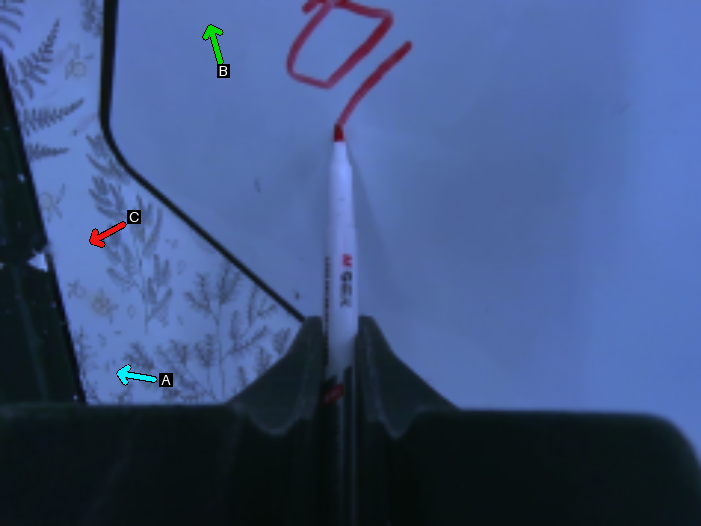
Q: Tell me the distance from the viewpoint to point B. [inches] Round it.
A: 10
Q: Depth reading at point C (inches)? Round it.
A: 10
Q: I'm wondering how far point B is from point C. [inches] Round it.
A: 5
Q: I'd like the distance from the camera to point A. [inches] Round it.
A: 10
